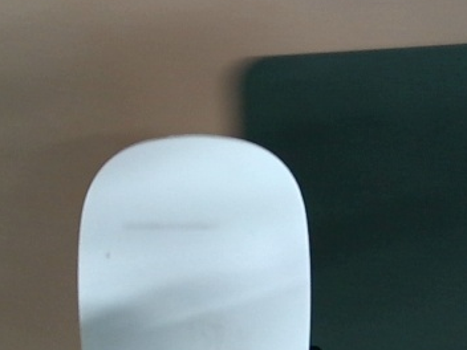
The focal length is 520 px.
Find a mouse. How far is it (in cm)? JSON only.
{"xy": [194, 253], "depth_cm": 13.0}
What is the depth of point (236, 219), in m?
0.131
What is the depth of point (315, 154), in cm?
20.8
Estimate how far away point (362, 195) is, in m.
0.216
